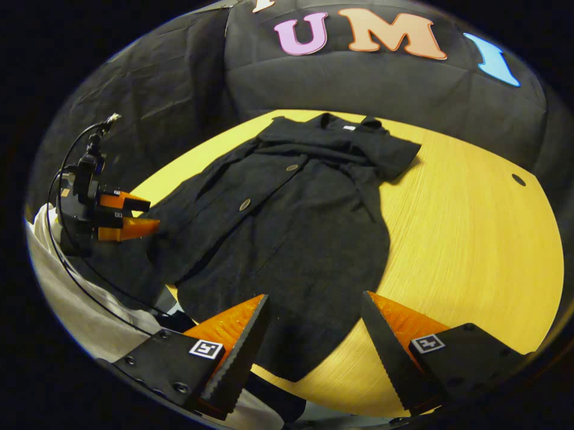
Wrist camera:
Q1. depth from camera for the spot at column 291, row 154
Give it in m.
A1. 0.364 m

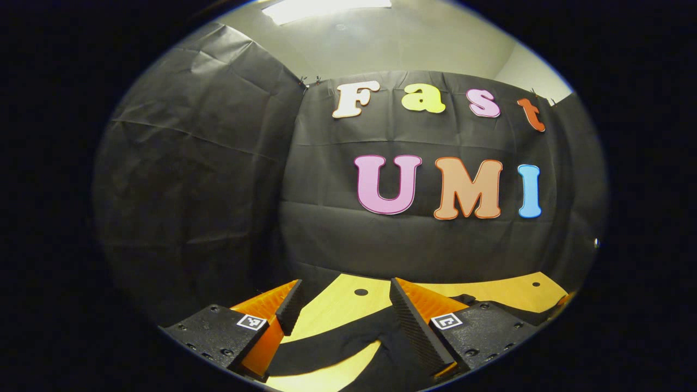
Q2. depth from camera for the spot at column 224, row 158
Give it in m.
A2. 0.515 m

